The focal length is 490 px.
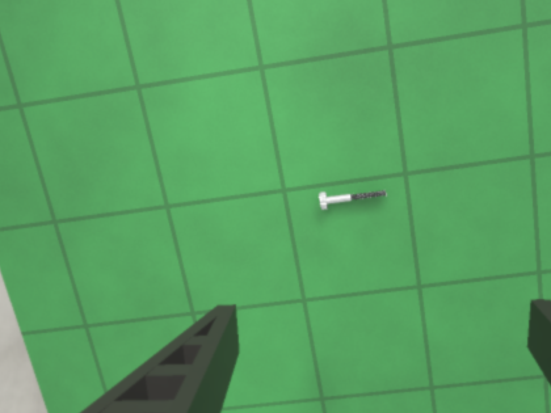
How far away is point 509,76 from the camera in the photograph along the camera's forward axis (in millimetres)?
177

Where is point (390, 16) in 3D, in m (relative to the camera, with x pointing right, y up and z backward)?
(0.043, 0.072, -0.177)

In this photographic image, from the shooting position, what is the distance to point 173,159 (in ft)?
0.68

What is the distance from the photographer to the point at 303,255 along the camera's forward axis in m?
0.21

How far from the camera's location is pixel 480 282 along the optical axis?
0.20 m

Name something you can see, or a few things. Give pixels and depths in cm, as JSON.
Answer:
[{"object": "bolt", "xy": [346, 197], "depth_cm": 19.6}]

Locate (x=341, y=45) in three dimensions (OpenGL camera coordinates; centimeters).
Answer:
(2.6, 6.3, -18.4)

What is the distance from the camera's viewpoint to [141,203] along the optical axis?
0.22m

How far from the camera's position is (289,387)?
9.19 inches

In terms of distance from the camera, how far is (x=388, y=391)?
22.6 cm

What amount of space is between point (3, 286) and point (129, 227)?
0.60 m

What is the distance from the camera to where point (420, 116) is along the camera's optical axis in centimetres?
18.7
